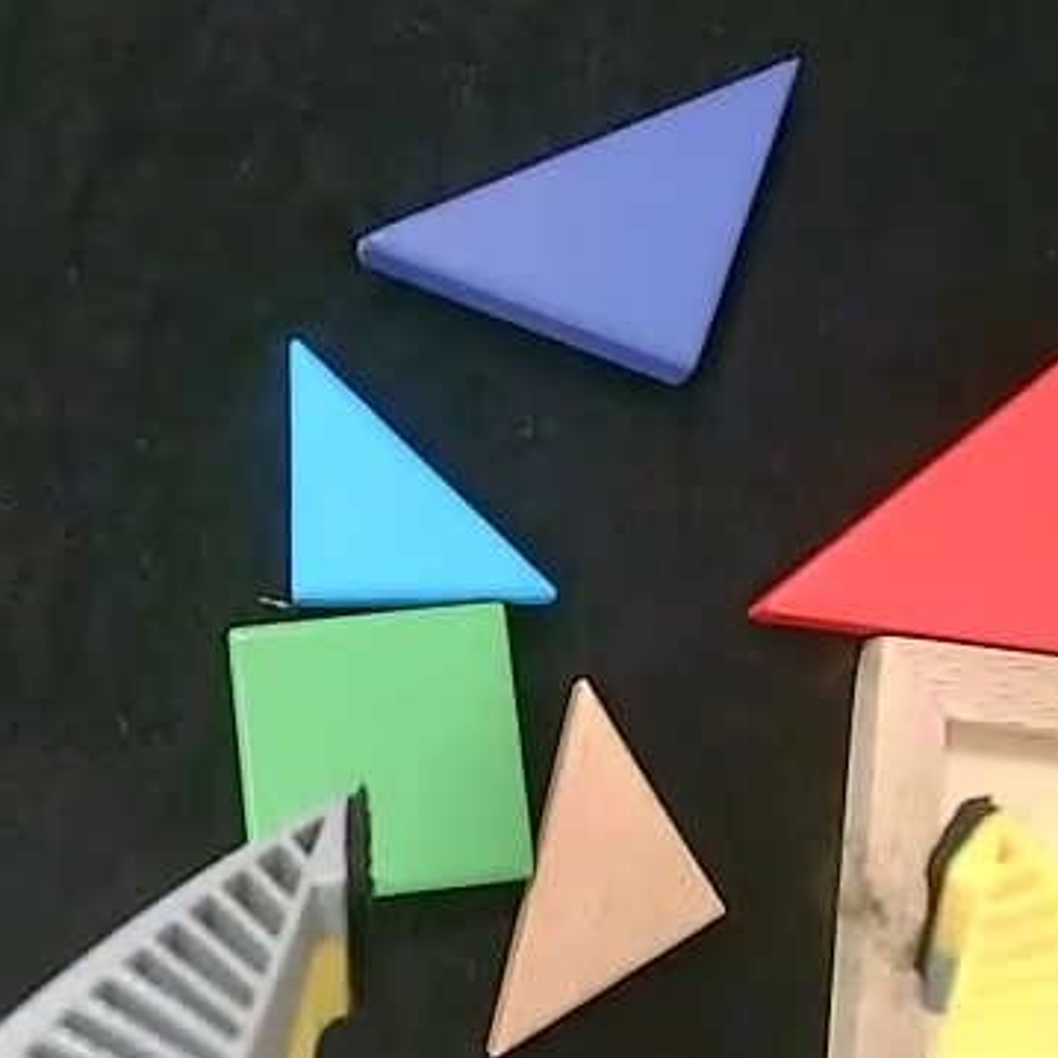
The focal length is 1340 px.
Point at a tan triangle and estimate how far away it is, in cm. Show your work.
Pixel: (599, 873)
Opposite edges: (537, 868), (723, 912)
Size in pixels = sqrt((723 - 537)**2 + (912 - 868)**2) = 191 px
Real size ~ 2.4 cm
Distance = focal length * real size / size in pixels = 1340 * 2.4 / 191 = 16.8 cm
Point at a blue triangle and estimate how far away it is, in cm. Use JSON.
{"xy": [378, 505], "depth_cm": 17.1}
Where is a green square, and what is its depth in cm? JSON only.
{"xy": [378, 747], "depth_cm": 16.6}
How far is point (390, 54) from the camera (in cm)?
18.6
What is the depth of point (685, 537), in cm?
18.2
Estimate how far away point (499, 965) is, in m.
0.173
